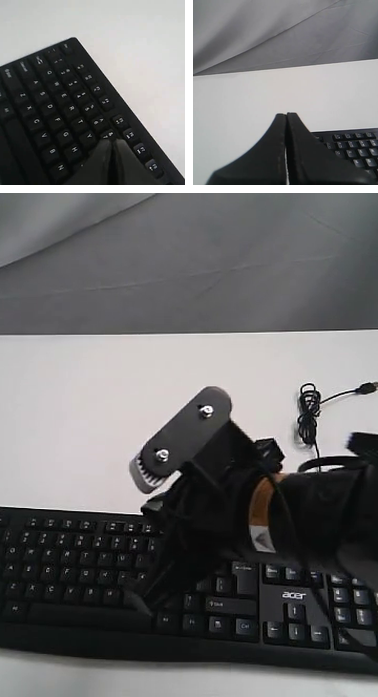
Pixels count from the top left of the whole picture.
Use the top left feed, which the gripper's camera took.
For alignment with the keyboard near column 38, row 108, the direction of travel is left.
